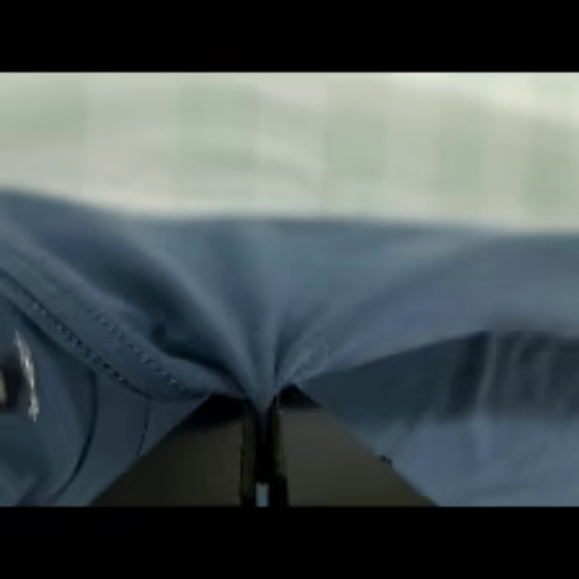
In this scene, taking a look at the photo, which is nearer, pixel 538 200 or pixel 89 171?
pixel 89 171

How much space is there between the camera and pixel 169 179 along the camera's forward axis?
0.874 feet

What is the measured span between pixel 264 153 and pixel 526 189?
0.589 ft

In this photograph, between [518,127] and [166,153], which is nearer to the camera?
[166,153]

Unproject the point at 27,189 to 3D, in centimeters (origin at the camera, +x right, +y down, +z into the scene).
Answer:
(-9.3, -4.2, 23.7)

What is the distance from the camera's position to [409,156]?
327 mm

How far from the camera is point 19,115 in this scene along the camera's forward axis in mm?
234

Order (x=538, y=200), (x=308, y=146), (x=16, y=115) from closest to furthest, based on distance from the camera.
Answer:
(x=16, y=115)
(x=308, y=146)
(x=538, y=200)

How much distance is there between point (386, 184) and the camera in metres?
0.325

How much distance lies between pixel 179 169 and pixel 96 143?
36mm

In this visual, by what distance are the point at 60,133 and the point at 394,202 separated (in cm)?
17.1

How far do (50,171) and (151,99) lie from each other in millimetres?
51

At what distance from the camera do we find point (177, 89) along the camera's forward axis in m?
0.261

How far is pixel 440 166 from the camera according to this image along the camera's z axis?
1.112 feet

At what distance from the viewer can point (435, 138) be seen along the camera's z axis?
1.097 feet

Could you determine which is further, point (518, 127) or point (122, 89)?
point (518, 127)

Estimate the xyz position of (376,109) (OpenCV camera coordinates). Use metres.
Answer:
(0.054, -0.096, 0.313)

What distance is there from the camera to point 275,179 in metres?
0.292

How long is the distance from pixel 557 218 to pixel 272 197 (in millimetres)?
203

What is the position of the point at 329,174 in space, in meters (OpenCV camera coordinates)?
(0.030, -0.062, 0.307)

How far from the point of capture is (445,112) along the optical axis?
1.104 ft

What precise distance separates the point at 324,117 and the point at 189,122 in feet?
0.226

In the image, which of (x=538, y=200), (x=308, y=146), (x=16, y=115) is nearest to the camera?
(x=16, y=115)
